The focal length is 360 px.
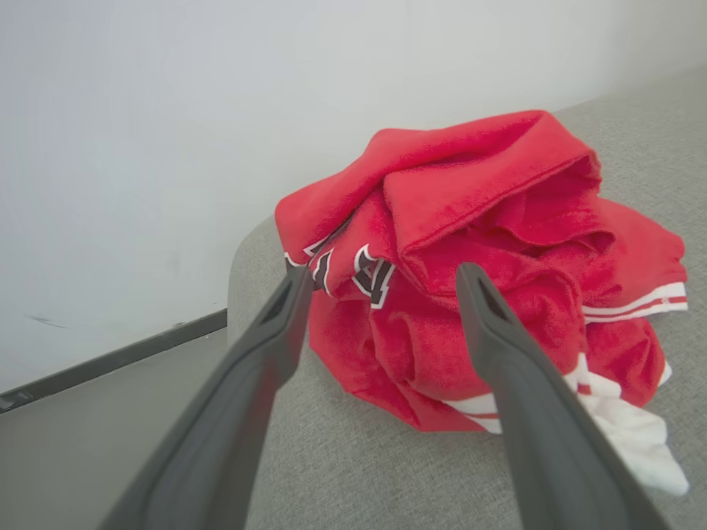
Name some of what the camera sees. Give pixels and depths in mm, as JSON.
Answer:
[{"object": "pale wall", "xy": [76, 147], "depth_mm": 563}]

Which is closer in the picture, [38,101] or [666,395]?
[666,395]

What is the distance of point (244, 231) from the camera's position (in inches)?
28.48

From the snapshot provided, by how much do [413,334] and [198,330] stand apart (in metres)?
0.78

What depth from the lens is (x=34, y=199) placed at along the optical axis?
0.58 metres

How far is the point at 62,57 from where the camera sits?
49.9cm

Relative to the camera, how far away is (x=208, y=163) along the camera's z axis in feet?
2.07

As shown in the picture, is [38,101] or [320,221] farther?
[38,101]

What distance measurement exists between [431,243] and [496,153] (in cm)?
6.0

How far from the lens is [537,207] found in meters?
0.16

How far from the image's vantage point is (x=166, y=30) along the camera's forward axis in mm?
515

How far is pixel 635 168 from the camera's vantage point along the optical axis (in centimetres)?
31.7

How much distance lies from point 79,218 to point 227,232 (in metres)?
0.24

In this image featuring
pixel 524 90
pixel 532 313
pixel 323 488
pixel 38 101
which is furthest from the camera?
pixel 524 90

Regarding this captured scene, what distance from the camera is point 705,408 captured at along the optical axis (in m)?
0.16

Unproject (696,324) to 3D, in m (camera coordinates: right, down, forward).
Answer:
(0.195, 0.034, 0.193)

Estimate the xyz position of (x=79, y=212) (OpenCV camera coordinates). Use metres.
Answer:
(-0.451, -0.086, 0.613)

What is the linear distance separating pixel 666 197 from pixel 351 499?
0.32 meters
